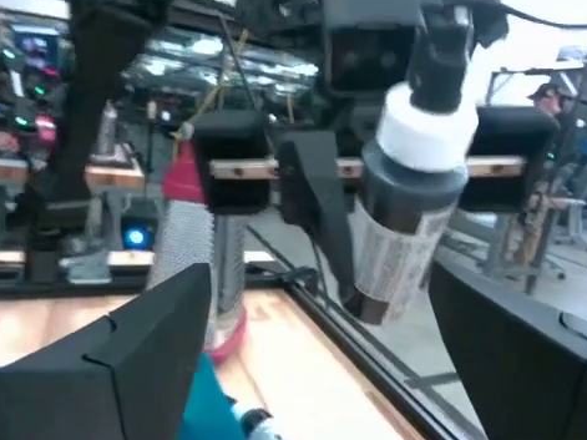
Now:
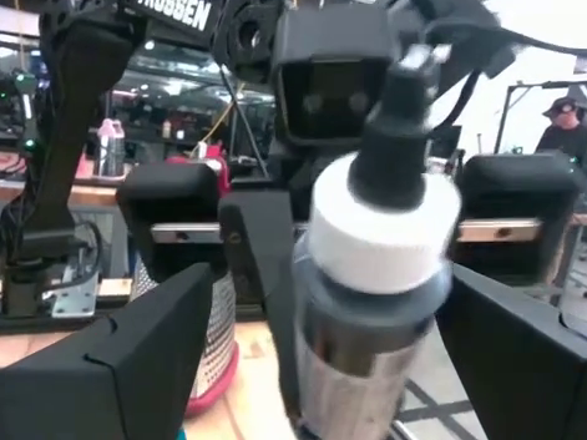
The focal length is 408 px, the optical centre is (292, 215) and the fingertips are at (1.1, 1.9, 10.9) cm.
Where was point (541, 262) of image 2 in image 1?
[524, 196]
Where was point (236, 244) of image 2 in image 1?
[288, 176]
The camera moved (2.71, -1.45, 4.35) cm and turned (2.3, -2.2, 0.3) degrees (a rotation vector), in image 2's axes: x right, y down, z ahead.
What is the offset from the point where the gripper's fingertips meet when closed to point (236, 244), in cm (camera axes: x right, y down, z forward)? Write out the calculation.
Match in image 1: (288, 176)
Lens distortion: small
Without the rotation = (288, 176) rotated by (-2.3, 2.2, -0.3) degrees = (303, 192)
Parallax in x = 303 - 236 = 67 px
Pixels from centre = 303 - 292 = 11 px
Depth = (focal length * move right - pixels from centre * move ahead) / parallax = (408 * 2.71 - 11 * 4.35) / 67 = (1105.68 - 47.85) / 67 = 1057.83 / 67 = 15.8 cm
Right of the camera = (x - centre x) * depth / focal length = (236 - 292) * 15.8 / 408 = -2.2 cm
Down from the camera = (y - centre y) * depth / focal length = (244 - 215) * 15.8 / 408 = 1.1 cm
Offset = (right, down, depth) - fingertips = (-2.2, 1.1, 15.8) - (1.1, 1.9, 10.9) = (-3.3, -0.8, 4.9) cm
Is that point where the fingertips would close? no
